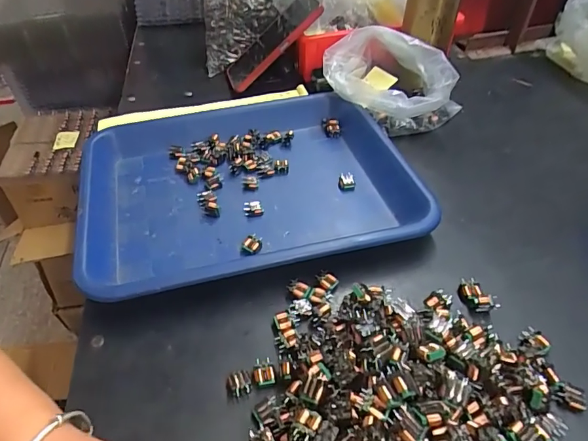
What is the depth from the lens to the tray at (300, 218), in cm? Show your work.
Edge pixels: (73, 278), (437, 202)
Actual size across the view ≈ 40.2 cm
Size in pixels = √((437 - 73)² + (278 - 202)²) = 372 px
Focal length ≈ 440 px
Depth = focal length · actual size / size in pixels = 440 · 40.2 / 372 = 47.5 cm
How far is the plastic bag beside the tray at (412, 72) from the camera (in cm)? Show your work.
Edge pixels: (324, 75), (459, 75)
Actual size across the view ≈ 17.1 cm
Size in pixels = 459 - 324 = 135 px
Depth = focal length · actual size / size in pixels = 440 · 17.1 / 135 = 55.7 cm
